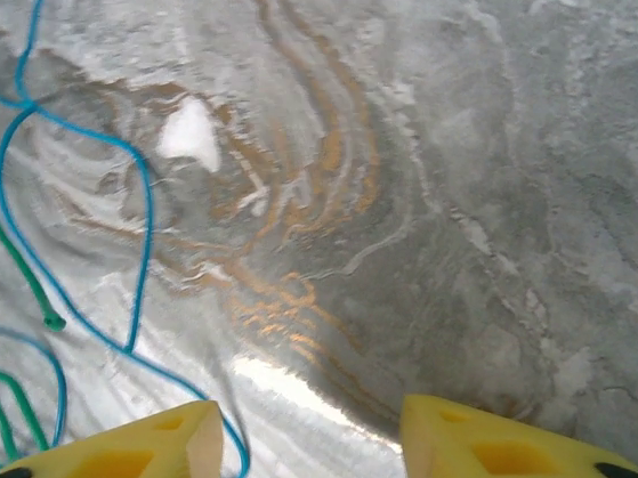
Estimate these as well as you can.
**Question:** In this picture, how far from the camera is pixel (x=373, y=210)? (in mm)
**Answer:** 99 mm

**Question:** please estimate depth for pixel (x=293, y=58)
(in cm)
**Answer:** 10.5 cm

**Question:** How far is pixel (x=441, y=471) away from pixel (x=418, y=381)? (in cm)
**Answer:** 2.8 cm

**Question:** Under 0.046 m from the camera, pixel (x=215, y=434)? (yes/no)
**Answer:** No

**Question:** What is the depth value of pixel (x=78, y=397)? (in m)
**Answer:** 0.145 m

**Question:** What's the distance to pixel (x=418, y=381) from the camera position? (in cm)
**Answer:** 9.8 cm

